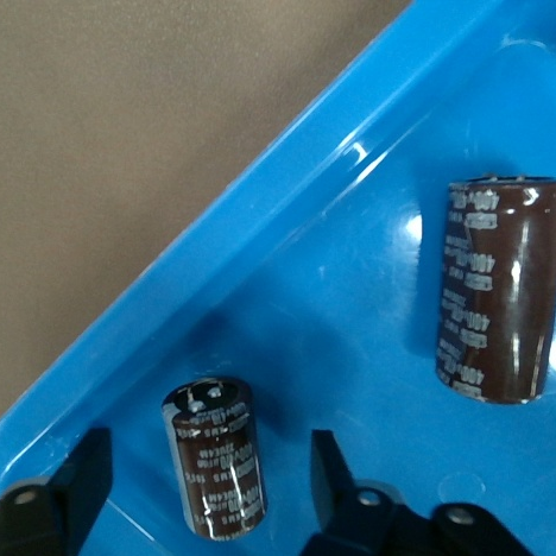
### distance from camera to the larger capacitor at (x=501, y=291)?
~4.8 inches.

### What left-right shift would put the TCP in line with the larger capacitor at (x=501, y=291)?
Right by 3.1 inches.

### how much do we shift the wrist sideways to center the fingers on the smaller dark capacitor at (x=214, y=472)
Right by 0.1 inches.

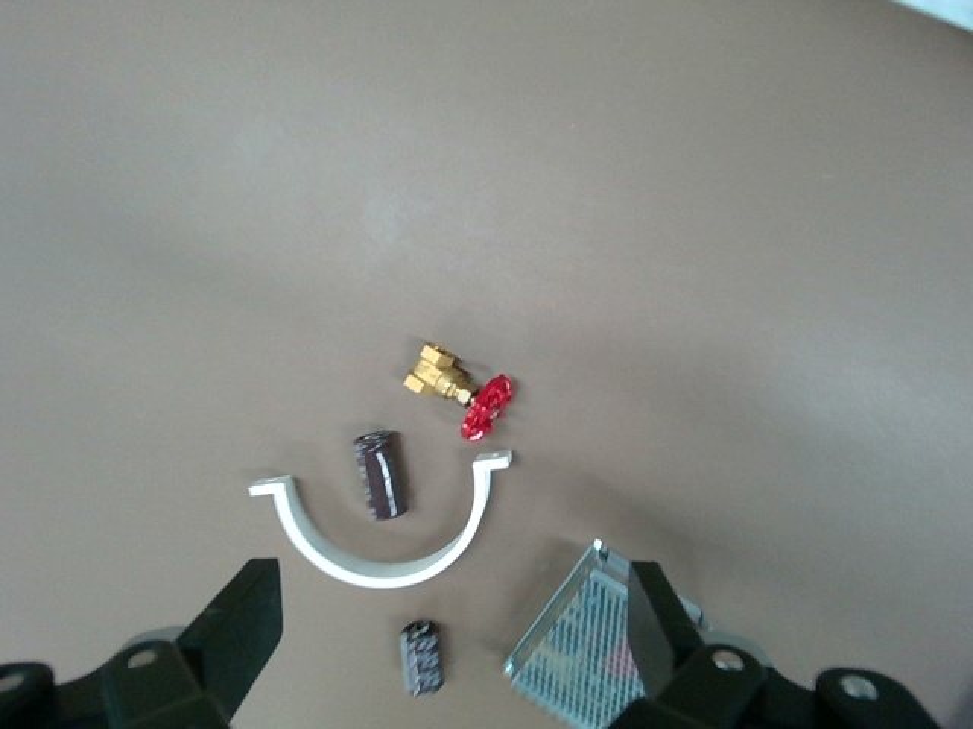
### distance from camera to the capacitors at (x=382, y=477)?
~16.9 inches.

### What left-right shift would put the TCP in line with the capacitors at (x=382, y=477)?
Left by 2.7 inches.

